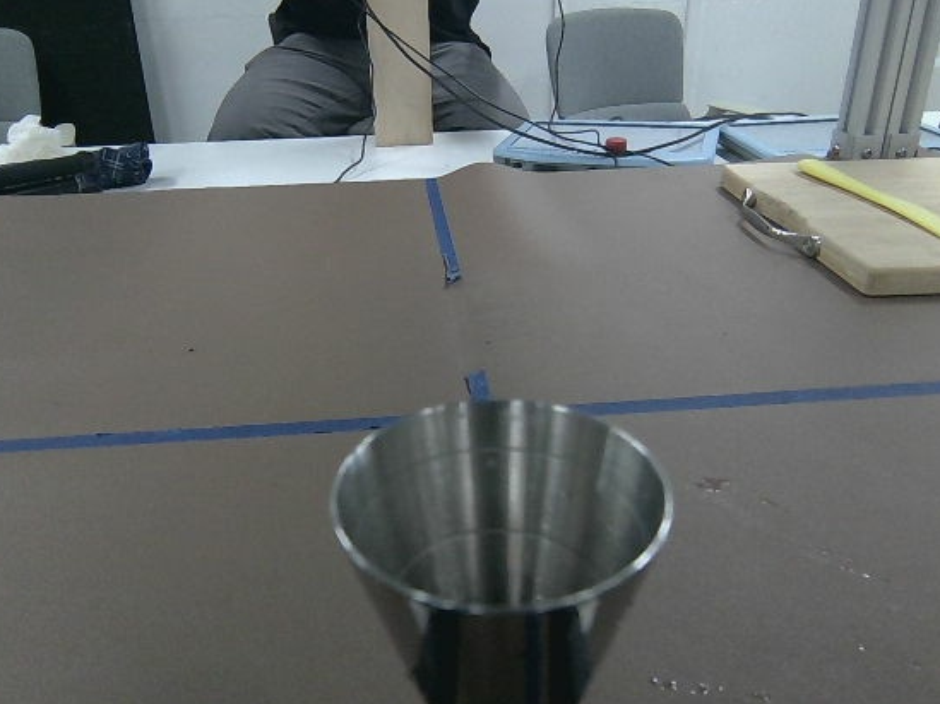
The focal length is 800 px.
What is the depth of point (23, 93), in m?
2.17
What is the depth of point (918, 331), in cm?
41.4
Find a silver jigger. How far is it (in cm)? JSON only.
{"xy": [500, 526], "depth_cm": 14.3}
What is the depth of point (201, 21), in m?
2.32
